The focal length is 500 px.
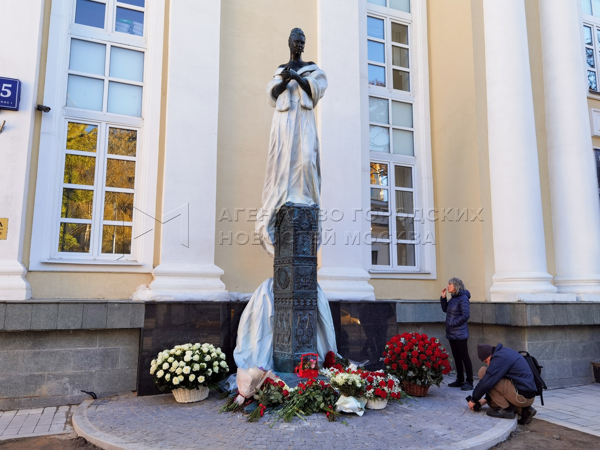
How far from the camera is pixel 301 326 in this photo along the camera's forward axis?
19.8 ft

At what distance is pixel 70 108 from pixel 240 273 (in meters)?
3.53

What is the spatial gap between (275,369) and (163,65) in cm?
500

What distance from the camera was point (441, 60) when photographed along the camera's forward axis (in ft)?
32.8

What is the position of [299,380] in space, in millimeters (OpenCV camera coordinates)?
(-6, 1785, 5746)

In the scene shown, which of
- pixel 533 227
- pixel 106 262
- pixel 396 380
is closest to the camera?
pixel 396 380

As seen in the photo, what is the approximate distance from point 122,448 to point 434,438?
2.82 metres

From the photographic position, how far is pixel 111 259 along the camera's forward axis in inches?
287

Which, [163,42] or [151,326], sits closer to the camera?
[151,326]

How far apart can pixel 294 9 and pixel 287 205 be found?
4.46m

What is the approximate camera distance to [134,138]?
773 cm

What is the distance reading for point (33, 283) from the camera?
6805mm

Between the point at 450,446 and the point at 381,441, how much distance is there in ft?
2.00

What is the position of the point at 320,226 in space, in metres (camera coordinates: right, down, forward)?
(0.30, 0.02, 7.14)

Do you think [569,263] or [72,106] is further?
[569,263]

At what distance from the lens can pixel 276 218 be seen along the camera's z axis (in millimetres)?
6559

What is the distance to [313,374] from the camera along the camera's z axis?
5.63 meters

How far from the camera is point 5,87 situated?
673 cm

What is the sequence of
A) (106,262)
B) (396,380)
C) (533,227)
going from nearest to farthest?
(396,380), (106,262), (533,227)

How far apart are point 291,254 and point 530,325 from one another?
4084 millimetres

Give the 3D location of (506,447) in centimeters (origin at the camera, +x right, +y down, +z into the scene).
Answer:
(201, 217, 485)

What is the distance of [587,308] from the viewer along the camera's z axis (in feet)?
26.6
